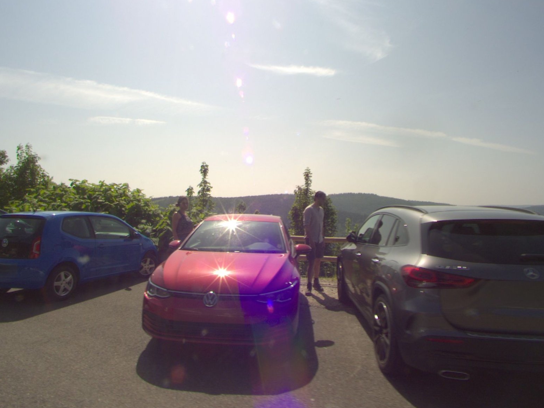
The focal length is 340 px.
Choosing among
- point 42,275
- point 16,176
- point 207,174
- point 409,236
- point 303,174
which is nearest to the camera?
point 409,236

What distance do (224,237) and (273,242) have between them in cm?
132

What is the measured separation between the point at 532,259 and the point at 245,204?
1341 cm

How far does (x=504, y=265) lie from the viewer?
277cm

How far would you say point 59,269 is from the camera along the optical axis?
5.49 m

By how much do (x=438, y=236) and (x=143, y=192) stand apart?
971 centimetres

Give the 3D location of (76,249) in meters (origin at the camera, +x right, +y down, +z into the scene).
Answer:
(-3.42, 0.76, 5.83)

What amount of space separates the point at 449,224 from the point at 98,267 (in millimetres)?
5908

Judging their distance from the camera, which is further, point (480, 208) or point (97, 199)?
point (97, 199)

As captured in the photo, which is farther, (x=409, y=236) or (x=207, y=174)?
(x=207, y=174)

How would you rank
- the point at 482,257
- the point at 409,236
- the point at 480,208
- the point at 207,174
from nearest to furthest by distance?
the point at 482,257 → the point at 409,236 → the point at 480,208 → the point at 207,174

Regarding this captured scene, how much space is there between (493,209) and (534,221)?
27.9 inches

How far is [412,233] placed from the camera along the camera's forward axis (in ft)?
10.8

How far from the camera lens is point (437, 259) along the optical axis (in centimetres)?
286

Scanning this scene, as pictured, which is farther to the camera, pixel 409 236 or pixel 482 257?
pixel 409 236

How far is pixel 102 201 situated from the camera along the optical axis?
10549mm

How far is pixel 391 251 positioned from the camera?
356 cm

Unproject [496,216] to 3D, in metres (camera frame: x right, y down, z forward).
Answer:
(1.92, 0.10, 3.04)

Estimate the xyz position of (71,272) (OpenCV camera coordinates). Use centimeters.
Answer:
(-346, 113, 573)

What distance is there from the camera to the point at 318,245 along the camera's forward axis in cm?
664

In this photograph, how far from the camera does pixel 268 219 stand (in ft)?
17.1

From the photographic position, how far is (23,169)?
58.3 feet

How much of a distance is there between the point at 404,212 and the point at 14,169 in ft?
69.4
